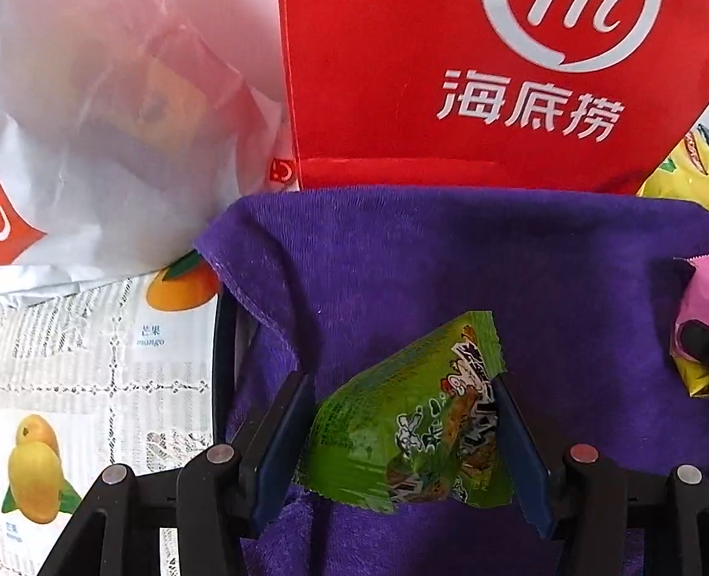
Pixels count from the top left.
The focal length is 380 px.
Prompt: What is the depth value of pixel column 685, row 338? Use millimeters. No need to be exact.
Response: Around 136 mm

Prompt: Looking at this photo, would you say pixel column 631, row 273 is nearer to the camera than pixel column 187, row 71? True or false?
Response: False

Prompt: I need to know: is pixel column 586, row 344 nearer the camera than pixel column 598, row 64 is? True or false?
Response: False

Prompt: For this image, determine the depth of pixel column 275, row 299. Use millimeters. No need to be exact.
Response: Around 170 mm

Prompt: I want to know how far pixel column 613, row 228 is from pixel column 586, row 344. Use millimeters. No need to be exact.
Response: Around 85 mm

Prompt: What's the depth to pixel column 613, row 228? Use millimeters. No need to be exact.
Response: Around 204 mm

